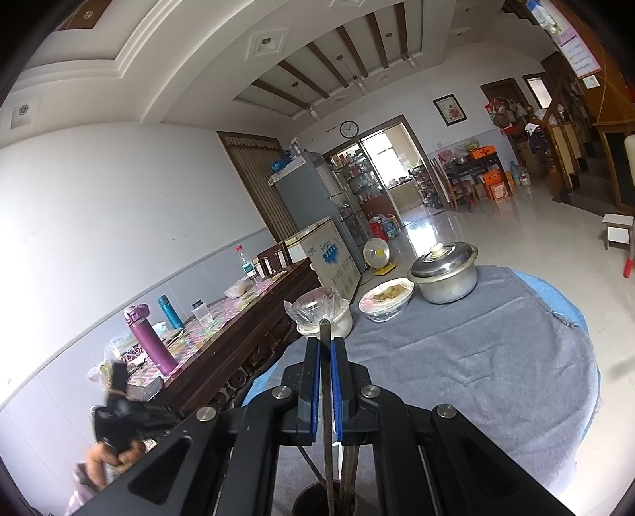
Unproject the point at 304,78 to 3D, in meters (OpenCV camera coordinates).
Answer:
(-0.192, -2.459, 2.684)

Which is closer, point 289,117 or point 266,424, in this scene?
point 266,424

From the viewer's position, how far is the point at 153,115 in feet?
5.56

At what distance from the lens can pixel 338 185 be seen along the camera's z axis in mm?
3818

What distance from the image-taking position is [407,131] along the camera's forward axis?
4.03 metres

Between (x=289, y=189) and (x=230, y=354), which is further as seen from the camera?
(x=289, y=189)

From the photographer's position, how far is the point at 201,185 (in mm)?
2176

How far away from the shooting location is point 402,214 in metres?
4.90

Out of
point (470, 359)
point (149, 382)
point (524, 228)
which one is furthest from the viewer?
point (524, 228)

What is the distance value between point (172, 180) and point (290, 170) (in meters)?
1.65

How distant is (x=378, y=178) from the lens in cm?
459.4

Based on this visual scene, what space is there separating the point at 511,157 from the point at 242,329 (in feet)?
17.13

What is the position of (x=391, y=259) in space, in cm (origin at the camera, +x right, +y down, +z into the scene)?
(100.7, 1.8, 324.4)

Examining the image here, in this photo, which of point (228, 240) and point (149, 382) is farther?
point (228, 240)

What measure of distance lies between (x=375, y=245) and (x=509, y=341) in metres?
2.54

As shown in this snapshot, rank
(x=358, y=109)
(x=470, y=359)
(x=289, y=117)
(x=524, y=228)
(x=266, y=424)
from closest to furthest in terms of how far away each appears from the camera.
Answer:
(x=266, y=424) → (x=470, y=359) → (x=524, y=228) → (x=289, y=117) → (x=358, y=109)

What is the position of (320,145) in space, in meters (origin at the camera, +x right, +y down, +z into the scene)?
(0.044, -2.300, 4.638)

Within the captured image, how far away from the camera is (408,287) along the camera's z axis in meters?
0.75

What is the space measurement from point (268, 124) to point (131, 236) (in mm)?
3063

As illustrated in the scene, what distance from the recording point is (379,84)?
362.6cm

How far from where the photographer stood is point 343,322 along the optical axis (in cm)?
70.2

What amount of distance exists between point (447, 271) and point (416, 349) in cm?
21.3

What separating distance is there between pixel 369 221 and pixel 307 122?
2302 millimetres
